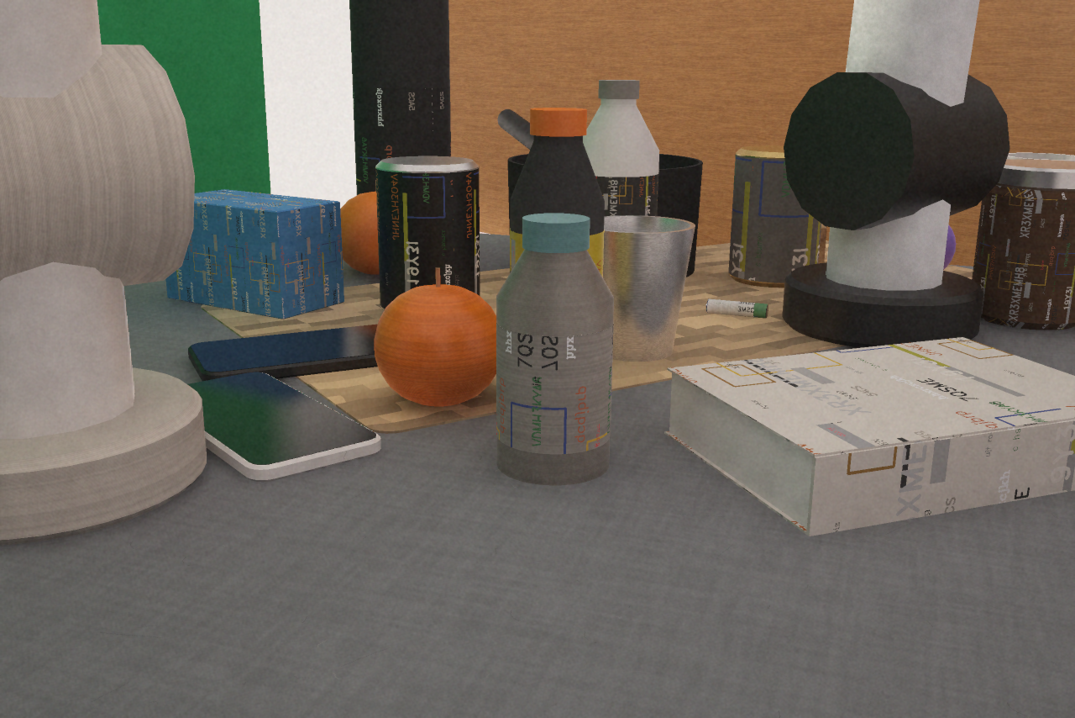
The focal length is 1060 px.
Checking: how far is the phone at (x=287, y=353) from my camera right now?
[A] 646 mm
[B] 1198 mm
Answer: A
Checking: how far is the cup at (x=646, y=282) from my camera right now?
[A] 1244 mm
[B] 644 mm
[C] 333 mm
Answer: B
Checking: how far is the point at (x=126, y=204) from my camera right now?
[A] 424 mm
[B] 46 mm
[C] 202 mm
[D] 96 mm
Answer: A
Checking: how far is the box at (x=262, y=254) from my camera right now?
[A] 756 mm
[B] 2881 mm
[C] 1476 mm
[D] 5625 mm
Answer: A
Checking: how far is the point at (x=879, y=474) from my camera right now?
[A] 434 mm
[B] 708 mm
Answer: A
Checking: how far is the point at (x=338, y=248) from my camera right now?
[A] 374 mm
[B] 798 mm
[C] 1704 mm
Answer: B
